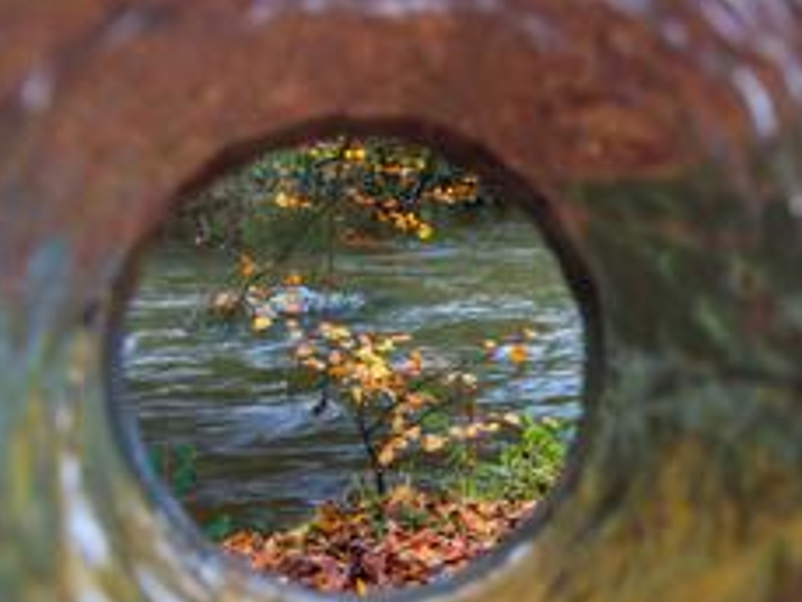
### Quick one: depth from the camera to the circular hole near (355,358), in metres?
Maybe 0.296 m.

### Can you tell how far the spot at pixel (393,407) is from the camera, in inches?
It's roughly 11.3 in from the lens.

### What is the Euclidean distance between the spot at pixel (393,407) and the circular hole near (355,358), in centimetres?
About 1.4 cm.

